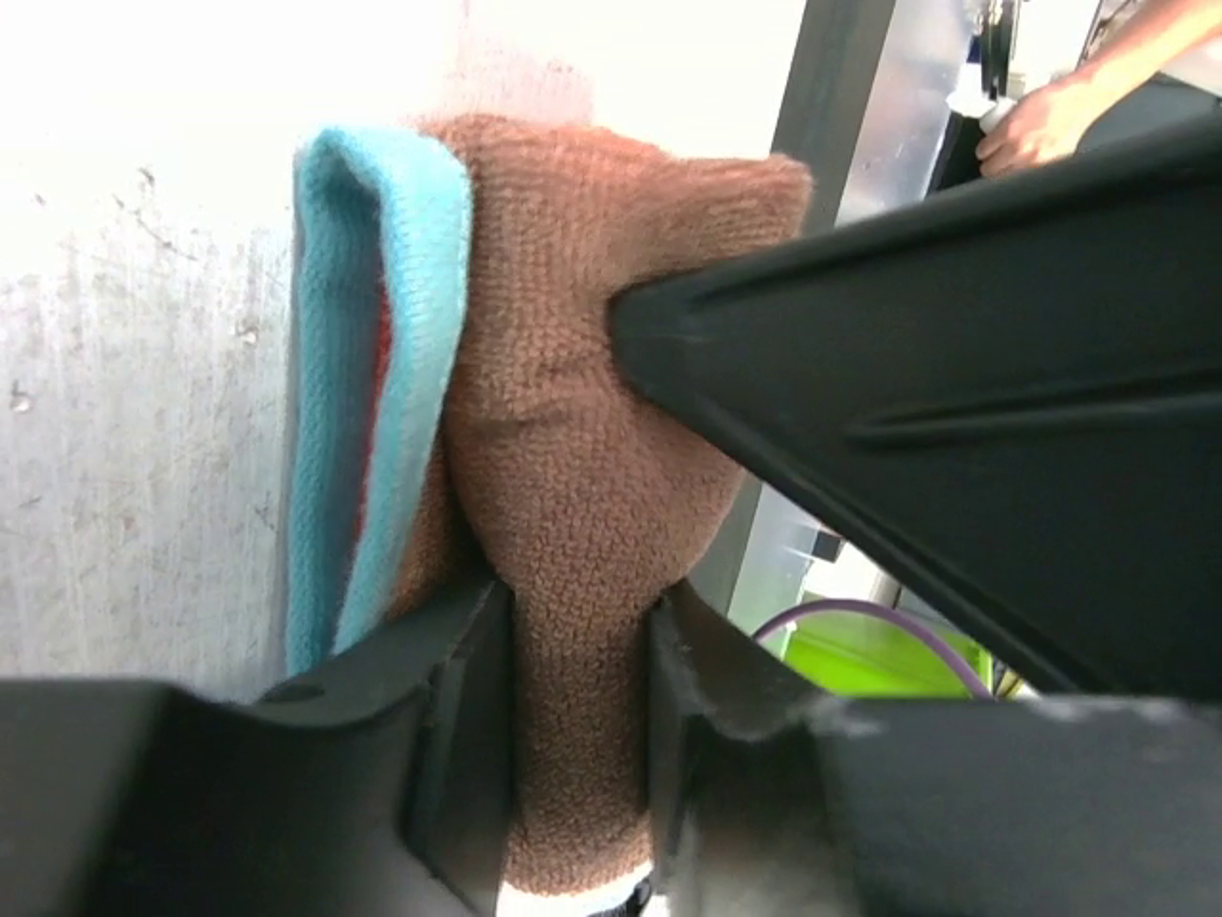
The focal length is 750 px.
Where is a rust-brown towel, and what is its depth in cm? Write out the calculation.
Pixel: (592, 501)
Edge pixels: (508, 879), (621, 139)
Size in the image = √((621 − 508)² + (879 − 139)²) = 749 px
Real size ≈ 11.4 cm
Depth = focal length × real size ÷ size in the image = 750 × 11.4 ÷ 749 = 11.4 cm
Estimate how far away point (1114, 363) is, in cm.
7.5
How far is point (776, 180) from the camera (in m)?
0.10
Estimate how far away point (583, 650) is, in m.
0.11
